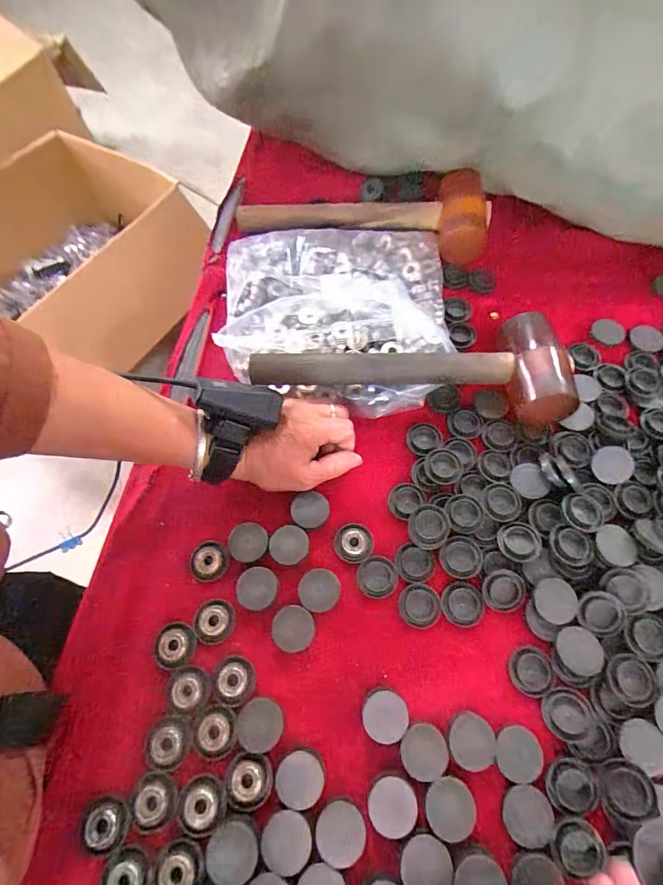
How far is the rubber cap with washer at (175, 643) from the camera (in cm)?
31.9
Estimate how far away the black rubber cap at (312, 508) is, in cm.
35.5
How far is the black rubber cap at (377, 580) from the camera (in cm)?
33.7
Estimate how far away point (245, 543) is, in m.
0.34
